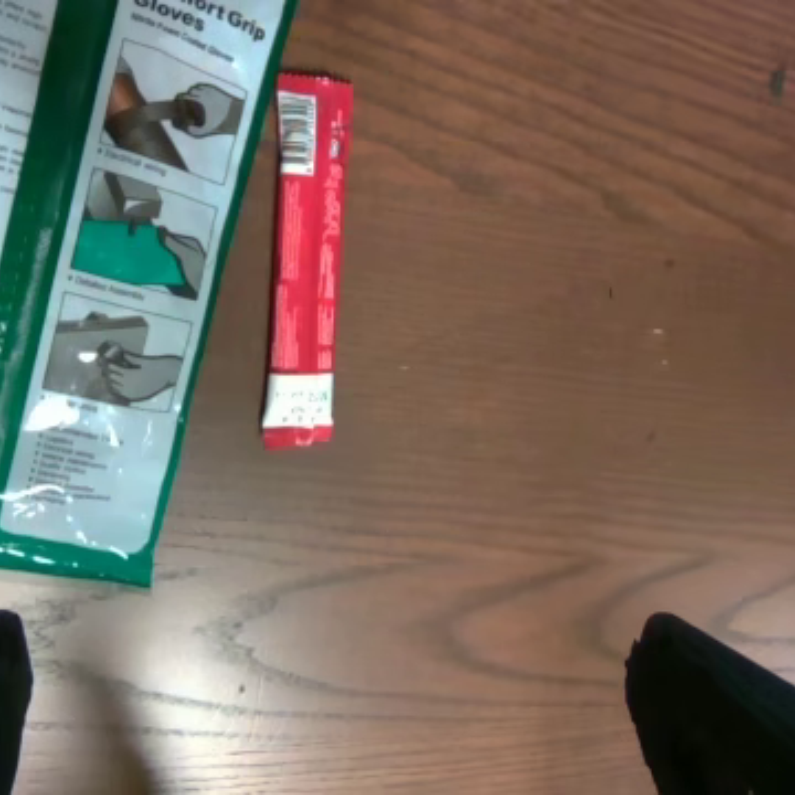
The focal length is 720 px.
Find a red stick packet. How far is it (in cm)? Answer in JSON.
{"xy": [314, 96], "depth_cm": 29.3}
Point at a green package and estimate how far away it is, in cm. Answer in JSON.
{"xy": [60, 140], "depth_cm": 26.0}
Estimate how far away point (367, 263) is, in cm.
32.1
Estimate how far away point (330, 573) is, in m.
0.35
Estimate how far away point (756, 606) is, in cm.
44.1
